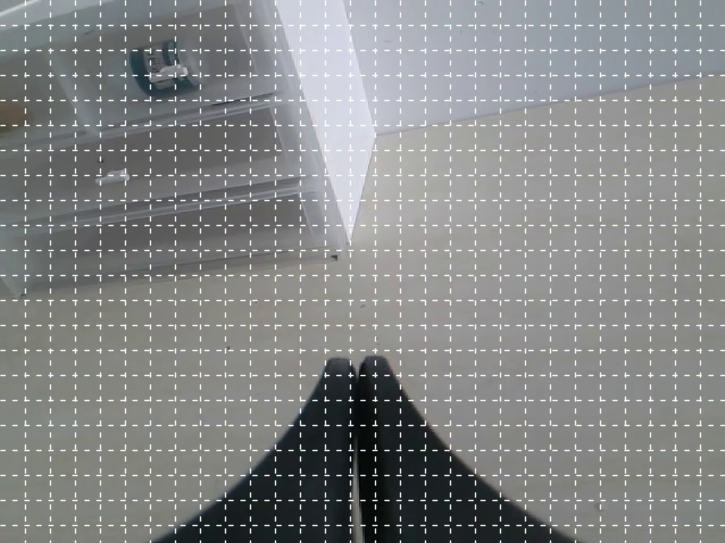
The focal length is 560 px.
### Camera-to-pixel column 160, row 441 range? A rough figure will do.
It's roughly 365 mm from the lens.

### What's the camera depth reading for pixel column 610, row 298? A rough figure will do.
It's about 375 mm away.

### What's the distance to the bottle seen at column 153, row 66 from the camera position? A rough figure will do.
The camera is 428 mm from the bottle seen at column 153, row 66.

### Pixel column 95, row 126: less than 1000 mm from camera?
Yes

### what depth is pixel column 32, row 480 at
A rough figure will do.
363 mm or so.

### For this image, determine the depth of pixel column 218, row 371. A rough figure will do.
The camera is 407 mm from pixel column 218, row 371.

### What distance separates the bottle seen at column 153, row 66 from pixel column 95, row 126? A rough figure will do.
Somewhere around 78 mm.

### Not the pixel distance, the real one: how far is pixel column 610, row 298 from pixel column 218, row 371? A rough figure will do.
That's roughly 278 mm.

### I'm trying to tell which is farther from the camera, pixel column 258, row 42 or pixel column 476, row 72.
I think pixel column 476, row 72.

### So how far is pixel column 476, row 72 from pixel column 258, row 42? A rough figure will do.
It comes to 318 mm.

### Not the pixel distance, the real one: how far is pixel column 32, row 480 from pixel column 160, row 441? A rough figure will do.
Just about 85 mm.

